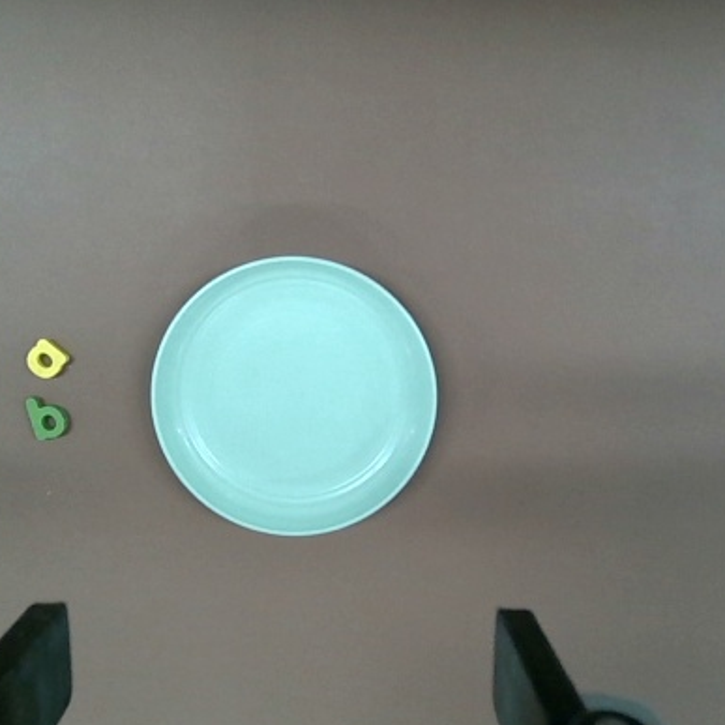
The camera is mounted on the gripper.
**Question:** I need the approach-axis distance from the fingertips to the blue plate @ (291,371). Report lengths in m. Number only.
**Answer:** 0.362

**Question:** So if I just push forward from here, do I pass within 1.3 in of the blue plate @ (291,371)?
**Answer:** yes

